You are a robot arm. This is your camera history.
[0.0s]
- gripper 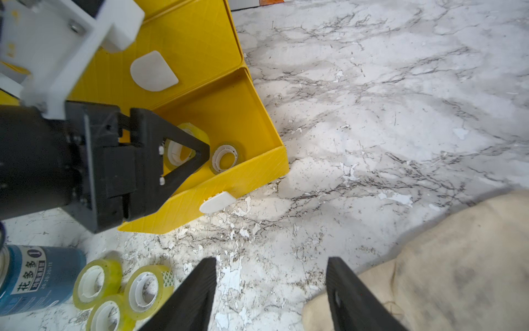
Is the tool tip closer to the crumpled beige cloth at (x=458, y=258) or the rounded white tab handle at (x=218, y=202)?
The rounded white tab handle.

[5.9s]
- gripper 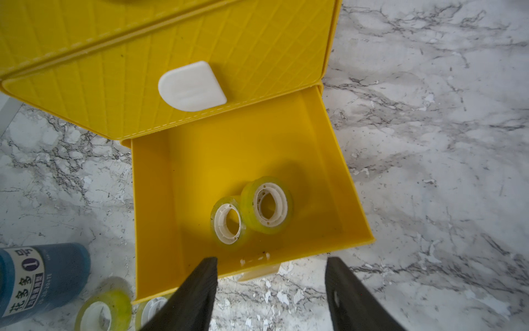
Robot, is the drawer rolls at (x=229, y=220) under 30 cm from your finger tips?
Yes.

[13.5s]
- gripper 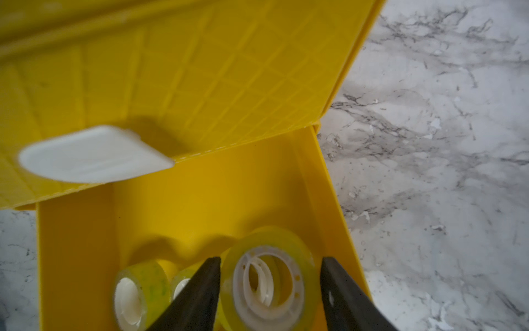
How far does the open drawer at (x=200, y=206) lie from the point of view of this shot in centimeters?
About 16.8 cm.

